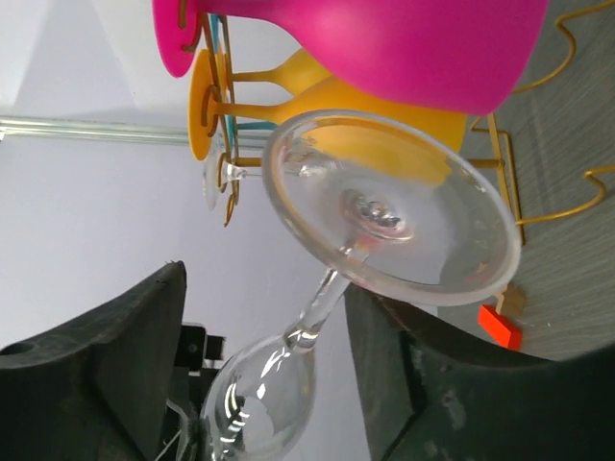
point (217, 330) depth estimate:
769 millimeters
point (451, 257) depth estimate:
131 millimeters
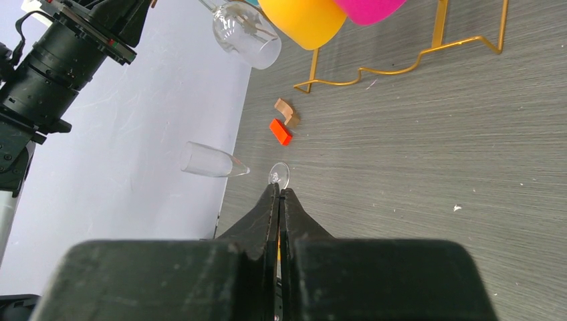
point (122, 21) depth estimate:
310 millimeters
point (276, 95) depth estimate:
706 millimeters
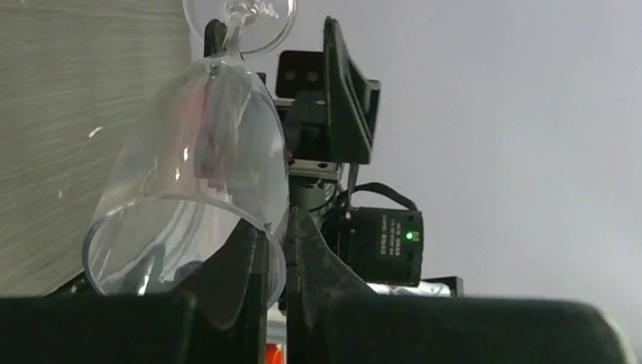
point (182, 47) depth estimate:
765 millimeters
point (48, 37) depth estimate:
459 millimeters
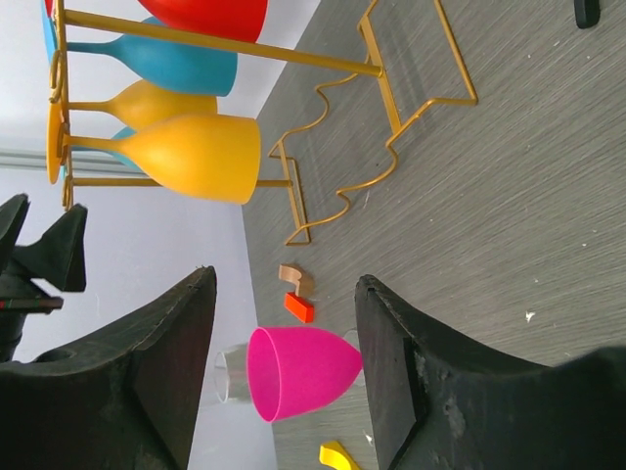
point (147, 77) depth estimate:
409 millimeters
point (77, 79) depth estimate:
704 millimeters
